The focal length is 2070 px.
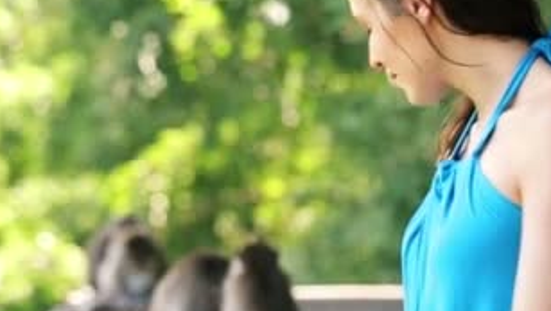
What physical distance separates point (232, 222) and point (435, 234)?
15.6m

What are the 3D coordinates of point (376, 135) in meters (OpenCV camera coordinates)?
(0.72, -0.14, 14.93)

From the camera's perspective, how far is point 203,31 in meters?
16.0

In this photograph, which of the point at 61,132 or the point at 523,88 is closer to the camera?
the point at 523,88

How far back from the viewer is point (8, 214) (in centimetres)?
1615

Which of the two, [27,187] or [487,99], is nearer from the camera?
[487,99]

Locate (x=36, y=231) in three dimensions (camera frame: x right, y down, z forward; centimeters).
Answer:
(-190, 60, 1644)

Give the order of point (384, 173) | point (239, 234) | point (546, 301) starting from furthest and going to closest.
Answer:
1. point (239, 234)
2. point (384, 173)
3. point (546, 301)

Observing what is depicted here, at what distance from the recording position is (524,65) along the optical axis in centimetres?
213

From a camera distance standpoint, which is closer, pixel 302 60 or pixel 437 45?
pixel 437 45

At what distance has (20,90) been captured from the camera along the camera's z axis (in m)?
15.6

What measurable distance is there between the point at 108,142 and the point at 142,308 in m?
6.31

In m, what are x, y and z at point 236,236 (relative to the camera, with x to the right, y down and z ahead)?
(-0.34, 0.69, 17.82)

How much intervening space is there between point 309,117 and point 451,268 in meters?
14.6

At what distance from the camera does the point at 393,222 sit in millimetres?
15084

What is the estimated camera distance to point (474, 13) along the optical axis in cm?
213

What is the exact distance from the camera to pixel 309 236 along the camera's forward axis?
16.2 m

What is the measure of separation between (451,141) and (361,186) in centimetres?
1391

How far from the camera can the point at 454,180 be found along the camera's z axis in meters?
2.16

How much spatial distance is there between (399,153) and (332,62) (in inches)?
46.8

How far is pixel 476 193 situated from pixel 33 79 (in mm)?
13636

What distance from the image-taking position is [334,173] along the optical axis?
17.0m

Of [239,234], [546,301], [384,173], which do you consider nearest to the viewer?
[546,301]
